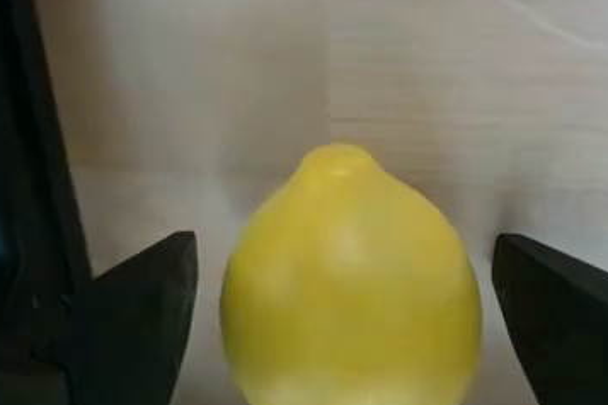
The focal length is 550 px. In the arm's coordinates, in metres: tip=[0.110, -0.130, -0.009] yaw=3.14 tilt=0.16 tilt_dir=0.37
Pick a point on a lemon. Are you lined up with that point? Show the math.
Lemon: at (349, 305)
Going straight down, the gripper lands at: (332, 253)
Gap right in the image ≈ 0.004 m
Gap up in the image ≈ 0.005 m (as if seen from straight overhead; perspective puts the point's pixel below the landing spot)
Image right, in the arm's axes = (cos(yaw), sin(yaw)) = (cos(3.14), sin(3.14)) = (-1.000, 0.002)
Image up, in the arm's axes = (-sin(yaw), cos(yaw)) = (-0.002, -1.000)
Move = gap right · image right + gap up · image up = 0.004 · (-1.000, 0.002) + 0.005 · (-0.002, -1.000) = (-0.004, -0.005) m
Goal = tip + move = (0.110, -0.130) + (-0.004, -0.005) = (0.106, -0.135) m
Distance to move = √((-0.004)² + (-0.005)²) = 0.006 m
Lined up (within 0.02 m)? 0.006 < 0.02, so yes
